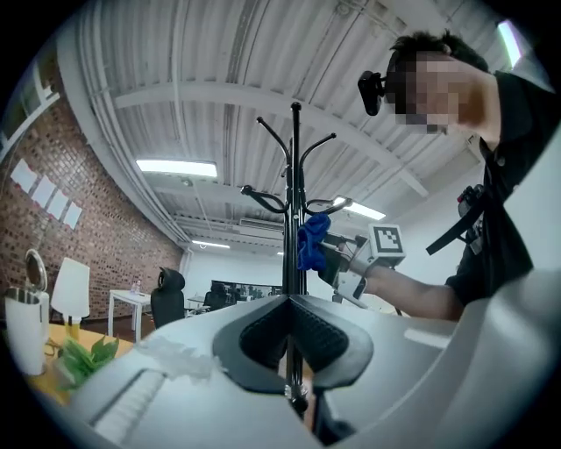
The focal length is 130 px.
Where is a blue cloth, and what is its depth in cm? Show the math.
Position in the image: (312, 231)
Endpoints: (313, 215), (313, 269)
Size in pixels = 269 - 215 = 54 px
True size ≈ 10.9 cm
Depth = focal length · true size / size in pixels = 130 · 10.9 / 54 = 26.2 cm
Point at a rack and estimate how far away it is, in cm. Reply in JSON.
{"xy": [294, 208], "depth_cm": 30.2}
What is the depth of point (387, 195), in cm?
240.9
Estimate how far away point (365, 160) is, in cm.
178.5
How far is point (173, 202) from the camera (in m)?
2.722
